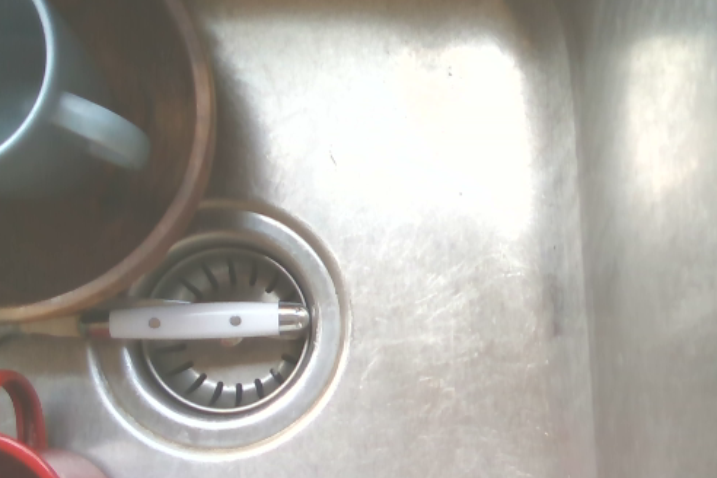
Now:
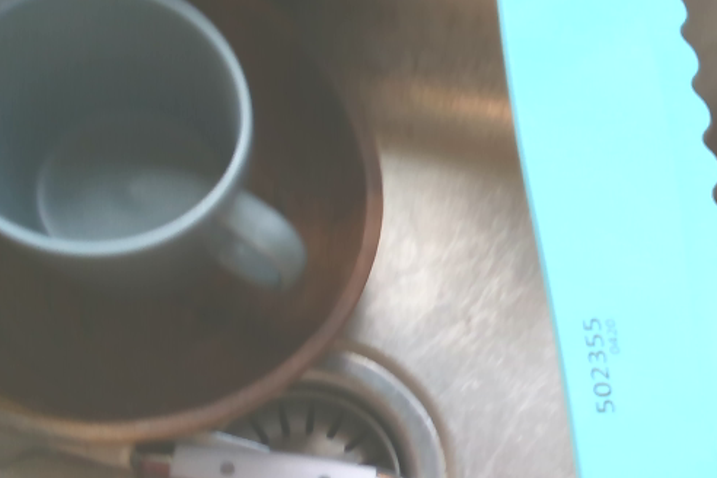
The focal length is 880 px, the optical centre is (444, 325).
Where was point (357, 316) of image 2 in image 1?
[237, 176]
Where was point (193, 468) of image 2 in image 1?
[126, 328]
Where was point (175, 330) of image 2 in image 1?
[89, 220]
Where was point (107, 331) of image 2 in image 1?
[36, 233]
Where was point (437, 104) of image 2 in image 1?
out of view
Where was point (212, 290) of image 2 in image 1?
[109, 181]
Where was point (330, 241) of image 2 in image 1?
[188, 118]
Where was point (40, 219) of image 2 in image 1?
out of view
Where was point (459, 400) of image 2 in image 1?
[338, 230]
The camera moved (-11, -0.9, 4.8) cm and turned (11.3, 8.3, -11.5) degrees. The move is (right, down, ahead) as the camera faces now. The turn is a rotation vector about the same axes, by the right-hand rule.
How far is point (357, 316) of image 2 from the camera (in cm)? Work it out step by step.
Same point in image 1: (237, 176)
Lens distortion: small
With the camera's turn undone = (237, 176) rotated by (-11.3, -8.3, 11.5) degrees = (120, 295)
Parallax in x = 120 - 357 = -237 px
Pixels from centre = 120 - 444 = -324 px
Depth = (focal length · move right - pixels from centre · move ahead) / parallax = (880 · (-11) - (-324) · 4.8) / (-237) = (-9680 - (-1555.2)) / (-237) = -8124.8 / (-237) = 34.3 cm
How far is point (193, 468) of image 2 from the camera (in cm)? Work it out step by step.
Same point in image 1: (126, 328)
Lens distortion: small
With the camera's turn undone = (126, 328) rotated by (-11.3, -8.3, 11.5) degrees = (-44, 426)
Parallax in x = -44 - 193 = -237 px
Pixels from centre = -44 - 444 = -488 px
Depth = (focal length · move right - pixels from centre · move ahead) / parallax = (880 · (-11) - (-488) · 4.8) / (-237) = (-9680 - (-2342.4)) / (-237) = -7337.6 / (-237) = 31.0 cm
